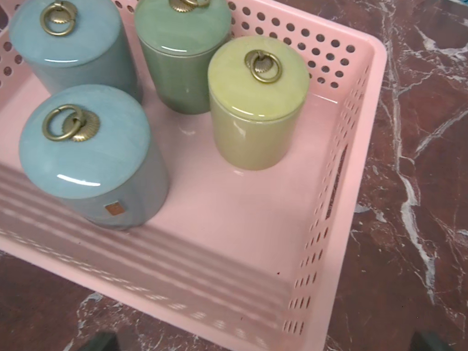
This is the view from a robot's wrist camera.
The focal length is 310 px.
1. If someone pokes the right side of the light blue tea canister at (89, 154) from the camera's perspective, does it slide closer or farther with respect to the yellow-green canister at (259, 77)?
Options: farther | closer
farther
2. Is pulling the yellow-green canister at (259, 77) to the left in the photo a way to move it away from the light blue tea canister at (89, 154)?
Options: yes | no
no
